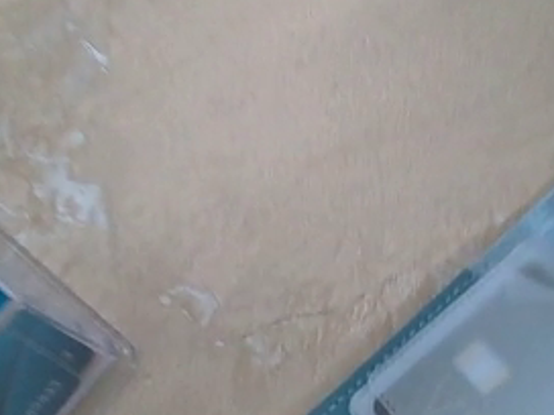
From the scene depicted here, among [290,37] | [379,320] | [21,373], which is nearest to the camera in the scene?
[21,373]

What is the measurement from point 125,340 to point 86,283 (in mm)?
20

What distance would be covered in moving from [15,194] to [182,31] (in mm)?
66

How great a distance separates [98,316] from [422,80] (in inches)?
4.25

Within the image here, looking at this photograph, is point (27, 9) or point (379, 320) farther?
point (27, 9)

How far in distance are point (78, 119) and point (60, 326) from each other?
0.227 ft

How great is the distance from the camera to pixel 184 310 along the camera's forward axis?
0.685ft

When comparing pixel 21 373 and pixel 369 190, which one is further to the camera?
pixel 369 190

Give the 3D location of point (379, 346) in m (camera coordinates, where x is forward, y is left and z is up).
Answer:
(0.200, -0.026, -0.035)

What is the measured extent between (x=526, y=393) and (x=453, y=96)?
0.08m

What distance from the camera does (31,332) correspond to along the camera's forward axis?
6.81 inches

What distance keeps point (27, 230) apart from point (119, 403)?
54 millimetres

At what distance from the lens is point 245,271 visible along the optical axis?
210mm

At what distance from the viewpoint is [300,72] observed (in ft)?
0.73

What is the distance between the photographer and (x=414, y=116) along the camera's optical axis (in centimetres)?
21.7

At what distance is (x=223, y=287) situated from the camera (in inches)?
8.24

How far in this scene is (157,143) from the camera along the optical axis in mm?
221

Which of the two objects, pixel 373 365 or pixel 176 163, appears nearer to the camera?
pixel 373 365

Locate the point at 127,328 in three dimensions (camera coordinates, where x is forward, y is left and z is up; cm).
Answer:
(20.9, 4.0, -3.2)

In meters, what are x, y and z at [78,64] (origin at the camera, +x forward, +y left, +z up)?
(0.229, 0.058, 0.041)

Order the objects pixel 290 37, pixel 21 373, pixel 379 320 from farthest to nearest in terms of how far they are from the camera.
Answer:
pixel 290 37 > pixel 379 320 > pixel 21 373

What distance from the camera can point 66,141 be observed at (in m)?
0.22

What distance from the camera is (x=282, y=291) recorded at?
8.18 inches
